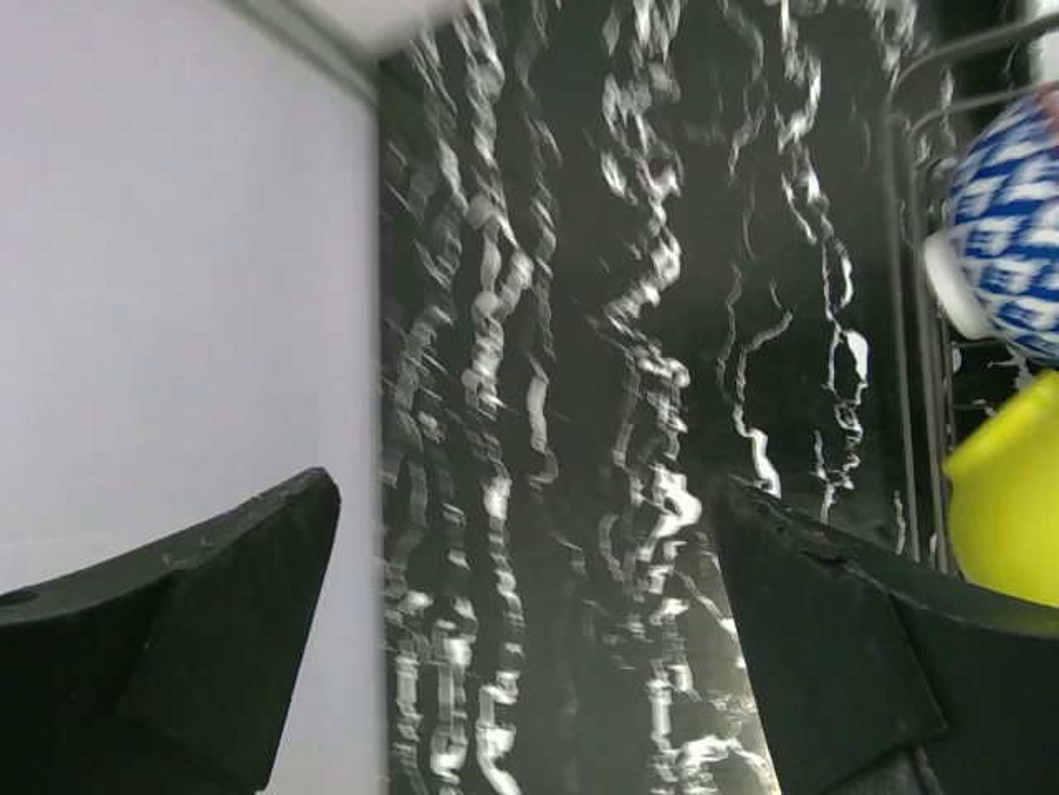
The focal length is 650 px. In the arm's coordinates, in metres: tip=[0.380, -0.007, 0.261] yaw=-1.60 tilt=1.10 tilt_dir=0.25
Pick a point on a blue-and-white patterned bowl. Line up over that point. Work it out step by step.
Blue-and-white patterned bowl: at (1010, 216)
Spot straight below the gripper: (741, 502)
Gap right in the image ≈ 0.118 m
Gap up in the image ≈ 0.094 m
Image right, in the arm's axes = (cos(yaw), sin(yaw)) = (cos(-1.60), sin(-1.60)) = (-0.029, -1.000)
Image up, in the arm's axes = (-sin(yaw), cos(yaw)) = (1.000, -0.029)
Move = gap right * image right + gap up * image up = 0.118 * (-0.029, -1.000) + 0.094 * (1.000, -0.029) = (0.091, -0.121) m
Goal = tip + move = (0.380, -0.007) + (0.091, -0.121) = (0.471, -0.128) m
Length of the move = sqrt(0.091^2 + (-0.121)^2) = 0.151 m
Lined up to begin with (within 0.02 m)? 0.151 >= 0.02, so no
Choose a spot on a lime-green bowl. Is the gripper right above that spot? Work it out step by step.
Lime-green bowl: at (1010, 497)
Spot straight below the gripper: (741, 502)
Gap right in the image ≈ 0.112 m
Gap up in the image ≈ -0.001 m
Image right, in the arm's axes = (cos(yaw), sin(yaw)) = (cos(-1.60), sin(-1.60)) = (-0.029, -1.000)
Image up, in the arm's axes = (-sin(yaw), cos(yaw)) = (1.000, -0.029)
Move = gap right * image right + gap up * image up = 0.112 * (-0.029, -1.000) + (-0.001) * (1.000, -0.029) = (-0.004, -0.112) m
Goal = tip + move = (0.380, -0.007) + (-0.004, -0.112) = (0.376, -0.119) m
Length of the move = sqrt((-0.004)^2 + (-0.112)^2) = 0.112 m
Lined up (within 0.02 m)? 0.112 >= 0.02, so no
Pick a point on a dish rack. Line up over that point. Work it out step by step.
Dish rack: at (904, 332)
Spot straight below the gripper: (741, 502)
Gap right in the image ≈ 0.088 m
Gap up in the image ≈ 0.088 m
Image right, in the arm's axes = (cos(yaw), sin(yaw)) = (cos(-1.60), sin(-1.60)) = (-0.029, -1.000)
Image up, in the arm's axes = (-sin(yaw), cos(yaw)) = (1.000, -0.029)
Move = gap right * image right + gap up * image up = 0.088 * (-0.029, -1.000) + 0.088 * (1.000, -0.029) = (0.085, -0.091) m
Goal = tip + move = (0.380, -0.007) + (0.085, -0.091) = (0.465, -0.098) m
Length of the move = sqrt(0.085^2 + (-0.091)^2) = 0.125 m
Lined up to begin with (within 0.02 m)? 0.125 >= 0.02, so no
